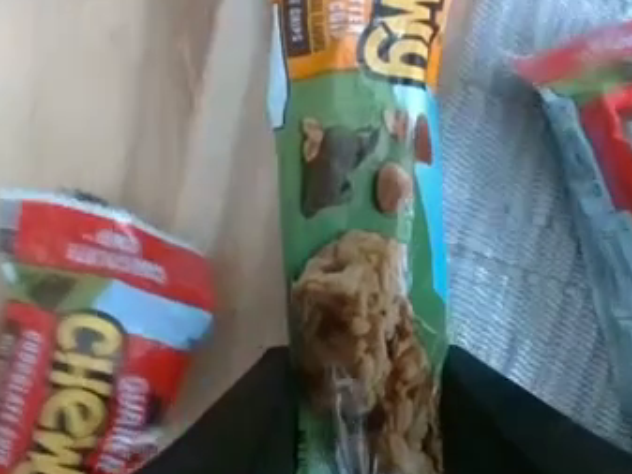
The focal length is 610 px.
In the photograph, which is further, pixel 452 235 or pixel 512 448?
pixel 452 235

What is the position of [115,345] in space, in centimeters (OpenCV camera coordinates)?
(-3.3, 1.8, 9.9)

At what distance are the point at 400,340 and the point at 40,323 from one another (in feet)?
0.198

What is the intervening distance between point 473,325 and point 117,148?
0.252ft

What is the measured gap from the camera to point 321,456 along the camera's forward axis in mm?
89

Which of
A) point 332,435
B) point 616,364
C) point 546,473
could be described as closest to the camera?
point 546,473

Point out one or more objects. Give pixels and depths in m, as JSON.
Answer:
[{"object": "green-orange bar", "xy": [361, 285], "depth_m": 0.090}]

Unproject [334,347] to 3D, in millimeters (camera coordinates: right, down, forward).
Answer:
(3, 16, 89)

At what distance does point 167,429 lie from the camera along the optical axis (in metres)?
0.110

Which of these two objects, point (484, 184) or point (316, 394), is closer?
point (316, 394)

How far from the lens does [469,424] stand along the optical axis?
78 mm

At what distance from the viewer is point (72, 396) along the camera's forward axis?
0.098 m

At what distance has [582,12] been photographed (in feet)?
0.397

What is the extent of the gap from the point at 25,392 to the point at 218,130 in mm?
59

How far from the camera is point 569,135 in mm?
107

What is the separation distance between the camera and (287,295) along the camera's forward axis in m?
0.096

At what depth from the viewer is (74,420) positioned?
0.317 feet
